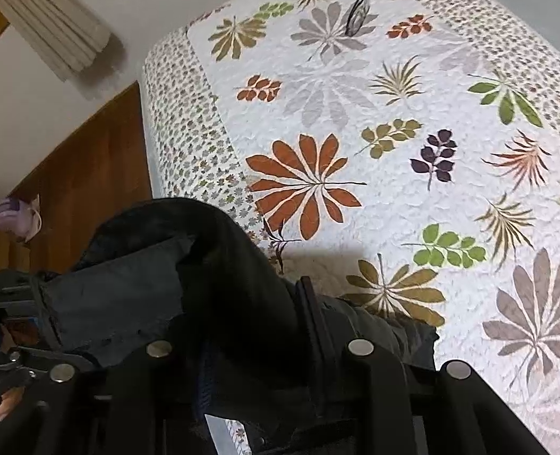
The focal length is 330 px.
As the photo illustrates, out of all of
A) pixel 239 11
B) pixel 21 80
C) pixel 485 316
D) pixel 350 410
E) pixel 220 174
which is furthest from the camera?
pixel 21 80

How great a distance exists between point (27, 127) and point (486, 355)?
1850 millimetres

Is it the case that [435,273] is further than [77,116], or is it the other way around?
[77,116]

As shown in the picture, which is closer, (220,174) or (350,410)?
(350,410)

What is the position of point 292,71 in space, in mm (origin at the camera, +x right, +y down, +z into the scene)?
(25, -284, 550)

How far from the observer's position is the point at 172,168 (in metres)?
0.566

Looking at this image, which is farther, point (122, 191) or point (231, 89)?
point (122, 191)

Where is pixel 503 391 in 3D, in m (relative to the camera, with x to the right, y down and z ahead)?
(0.280, 0.209, 0.298)

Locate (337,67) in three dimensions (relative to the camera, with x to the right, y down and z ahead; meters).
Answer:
(0.107, -0.283, 0.528)

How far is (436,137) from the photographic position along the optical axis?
43.8 cm

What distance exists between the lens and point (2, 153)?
1.222 meters

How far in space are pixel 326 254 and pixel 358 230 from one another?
0.174ft

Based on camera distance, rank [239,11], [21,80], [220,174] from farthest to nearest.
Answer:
[21,80] → [239,11] → [220,174]

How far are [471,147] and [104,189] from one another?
1446 mm

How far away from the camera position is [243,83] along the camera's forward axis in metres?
0.570

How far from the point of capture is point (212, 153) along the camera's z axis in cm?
53.6

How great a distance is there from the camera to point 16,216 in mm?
1393

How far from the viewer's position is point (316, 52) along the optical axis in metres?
0.552

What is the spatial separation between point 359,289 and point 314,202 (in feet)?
0.453

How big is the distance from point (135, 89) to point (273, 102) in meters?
1.138

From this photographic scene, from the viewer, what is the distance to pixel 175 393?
0.227 ft

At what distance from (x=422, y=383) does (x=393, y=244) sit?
0.352 meters

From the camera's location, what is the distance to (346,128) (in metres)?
0.483
